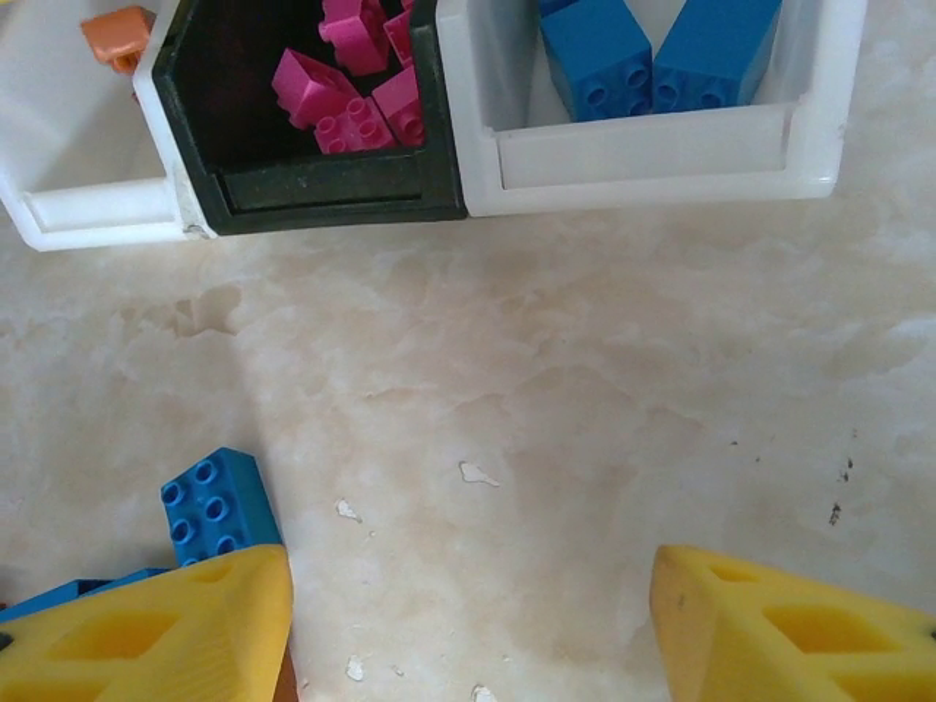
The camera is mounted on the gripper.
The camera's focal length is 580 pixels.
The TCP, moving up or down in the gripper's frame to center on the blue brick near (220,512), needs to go 7.2 centimeters down.
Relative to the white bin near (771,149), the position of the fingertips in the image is lower.
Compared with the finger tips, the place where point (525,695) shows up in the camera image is lower.
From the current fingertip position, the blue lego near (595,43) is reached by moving 4.8 centimeters right, 8.5 centimeters up and 17.7 centimeters forward.
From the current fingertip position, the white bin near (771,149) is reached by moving 9.3 centimeters right, 5.4 centimeters up and 11.6 centimeters forward.
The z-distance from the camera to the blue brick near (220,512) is 21.3 centimeters.
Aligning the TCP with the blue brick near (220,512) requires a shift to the left.
